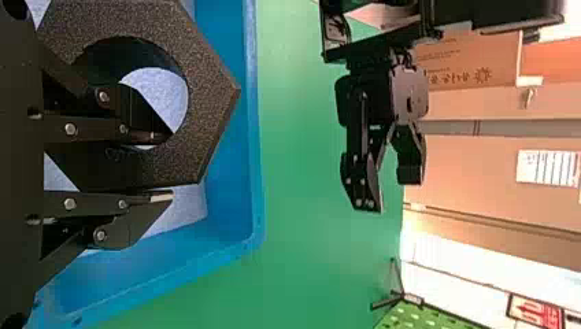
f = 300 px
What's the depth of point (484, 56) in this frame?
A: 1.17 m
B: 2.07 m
B
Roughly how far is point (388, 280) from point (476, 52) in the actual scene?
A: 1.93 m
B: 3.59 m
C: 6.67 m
A
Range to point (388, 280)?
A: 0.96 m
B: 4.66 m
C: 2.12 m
A
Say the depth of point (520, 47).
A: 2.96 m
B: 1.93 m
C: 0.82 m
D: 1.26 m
B
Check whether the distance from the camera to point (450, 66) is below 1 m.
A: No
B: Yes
A
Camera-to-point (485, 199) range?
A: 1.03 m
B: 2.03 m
B
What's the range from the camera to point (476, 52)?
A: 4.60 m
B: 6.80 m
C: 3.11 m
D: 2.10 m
D
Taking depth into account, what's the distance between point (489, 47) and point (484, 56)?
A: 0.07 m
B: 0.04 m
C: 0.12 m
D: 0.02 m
A
